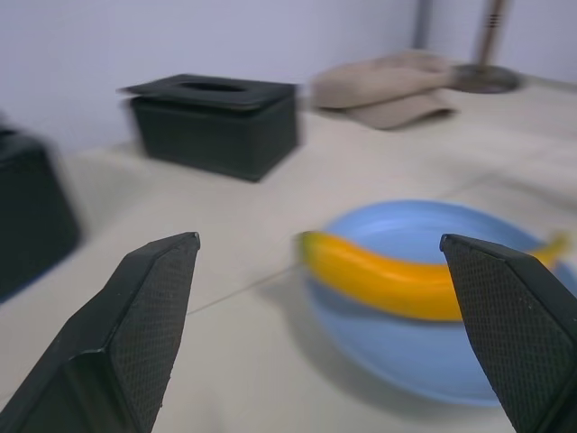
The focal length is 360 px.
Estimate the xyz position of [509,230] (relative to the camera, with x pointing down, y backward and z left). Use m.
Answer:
(0.011, -0.293, -0.183)

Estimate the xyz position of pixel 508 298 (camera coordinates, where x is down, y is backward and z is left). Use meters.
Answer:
(0.016, -0.072, -0.045)

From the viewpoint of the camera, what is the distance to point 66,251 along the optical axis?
331 mm

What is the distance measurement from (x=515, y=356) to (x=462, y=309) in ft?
0.075

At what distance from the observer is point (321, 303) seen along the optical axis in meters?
0.248

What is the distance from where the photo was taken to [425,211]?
1.091 ft

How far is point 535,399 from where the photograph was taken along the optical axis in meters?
0.064

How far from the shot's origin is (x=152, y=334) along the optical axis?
6.9 cm

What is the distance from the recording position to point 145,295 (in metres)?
0.067

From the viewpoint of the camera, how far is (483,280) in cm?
8.2

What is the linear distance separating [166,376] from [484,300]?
7.2 cm

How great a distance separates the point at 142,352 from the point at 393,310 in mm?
195

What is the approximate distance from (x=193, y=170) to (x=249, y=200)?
113mm

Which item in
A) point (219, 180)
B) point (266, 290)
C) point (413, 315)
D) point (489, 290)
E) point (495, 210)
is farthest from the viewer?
point (219, 180)

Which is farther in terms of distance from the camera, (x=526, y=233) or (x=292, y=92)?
(x=292, y=92)

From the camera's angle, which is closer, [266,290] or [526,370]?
[526,370]

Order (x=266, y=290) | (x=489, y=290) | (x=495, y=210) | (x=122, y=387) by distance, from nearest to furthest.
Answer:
(x=122, y=387), (x=489, y=290), (x=266, y=290), (x=495, y=210)

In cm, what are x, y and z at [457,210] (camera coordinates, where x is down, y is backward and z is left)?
(-0.6, -32.1, -15.2)

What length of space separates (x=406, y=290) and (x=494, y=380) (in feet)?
0.497

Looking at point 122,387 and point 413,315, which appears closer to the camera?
point 122,387

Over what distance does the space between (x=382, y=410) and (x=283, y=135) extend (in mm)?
342

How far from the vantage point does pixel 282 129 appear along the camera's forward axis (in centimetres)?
45.1

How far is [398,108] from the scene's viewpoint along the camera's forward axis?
53.9cm
